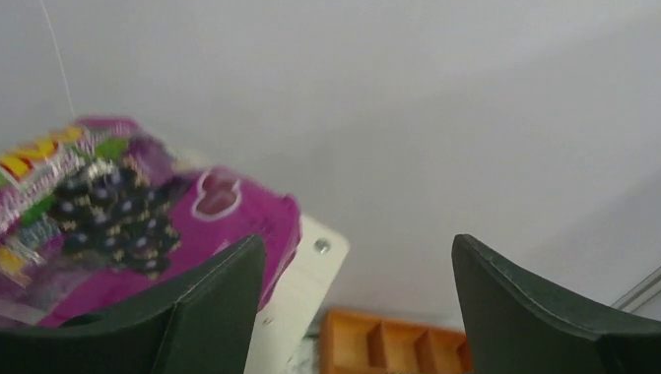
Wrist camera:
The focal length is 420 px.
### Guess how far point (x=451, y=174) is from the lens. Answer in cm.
50.3 cm from the camera.

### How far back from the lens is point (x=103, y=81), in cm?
Roughly 36.7 cm from the viewpoint.

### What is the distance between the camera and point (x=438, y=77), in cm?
It's roughly 41.0 cm from the lens.

